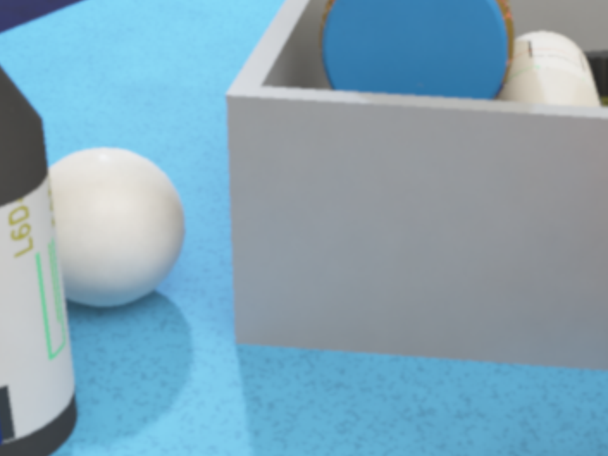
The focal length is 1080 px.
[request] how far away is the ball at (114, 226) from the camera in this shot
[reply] Roughly 48cm.
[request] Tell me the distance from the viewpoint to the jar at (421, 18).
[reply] Roughly 46cm.
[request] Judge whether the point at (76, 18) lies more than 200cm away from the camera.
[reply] No.
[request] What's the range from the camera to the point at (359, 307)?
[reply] Roughly 48cm.
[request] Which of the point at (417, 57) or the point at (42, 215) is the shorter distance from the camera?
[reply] The point at (42, 215).
